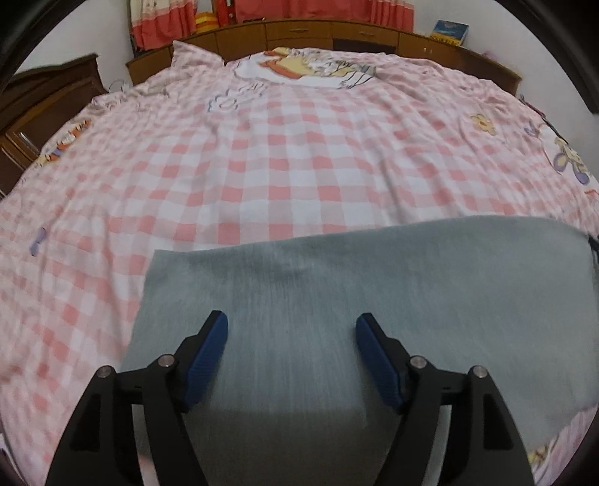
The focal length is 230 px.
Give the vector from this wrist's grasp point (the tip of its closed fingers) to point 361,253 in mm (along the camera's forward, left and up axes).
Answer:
(3, -43, 36)

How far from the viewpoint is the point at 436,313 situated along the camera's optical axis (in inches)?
4.24

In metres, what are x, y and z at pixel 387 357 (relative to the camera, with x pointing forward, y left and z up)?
(0.078, -0.038, -0.040)

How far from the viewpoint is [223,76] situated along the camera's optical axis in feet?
1.142

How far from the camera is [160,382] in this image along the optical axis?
0.199 ft

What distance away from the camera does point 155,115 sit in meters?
0.315

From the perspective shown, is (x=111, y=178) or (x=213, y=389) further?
(x=111, y=178)

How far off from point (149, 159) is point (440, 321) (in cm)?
28.5

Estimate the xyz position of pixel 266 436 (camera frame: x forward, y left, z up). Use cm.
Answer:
(8.3, 1.1, -8.5)

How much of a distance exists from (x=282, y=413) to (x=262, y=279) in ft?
0.248

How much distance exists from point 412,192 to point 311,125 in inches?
4.66

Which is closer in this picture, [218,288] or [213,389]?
[213,389]

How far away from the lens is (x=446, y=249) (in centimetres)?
12.4

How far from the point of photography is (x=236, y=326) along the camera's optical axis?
4.64 inches

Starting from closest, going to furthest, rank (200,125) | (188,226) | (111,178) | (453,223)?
(453,223) < (188,226) < (111,178) < (200,125)

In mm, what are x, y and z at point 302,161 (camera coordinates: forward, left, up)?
(182, -11, 79)

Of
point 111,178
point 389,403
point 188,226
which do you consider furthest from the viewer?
point 111,178

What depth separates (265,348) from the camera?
10.9 cm

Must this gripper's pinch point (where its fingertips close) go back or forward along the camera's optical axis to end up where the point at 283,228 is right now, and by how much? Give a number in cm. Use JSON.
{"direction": "forward", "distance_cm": 2.5}

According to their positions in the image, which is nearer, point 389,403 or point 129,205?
point 389,403

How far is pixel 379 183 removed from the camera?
0.168m

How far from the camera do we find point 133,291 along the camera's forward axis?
130 mm

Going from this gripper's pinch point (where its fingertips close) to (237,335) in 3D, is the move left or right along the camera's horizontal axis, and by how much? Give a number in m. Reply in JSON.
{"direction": "left", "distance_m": 0.028}

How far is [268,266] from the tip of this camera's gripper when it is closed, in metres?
0.031

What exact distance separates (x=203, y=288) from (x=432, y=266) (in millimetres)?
141

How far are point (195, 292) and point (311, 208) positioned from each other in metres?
0.097

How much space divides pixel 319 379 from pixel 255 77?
0.450 meters
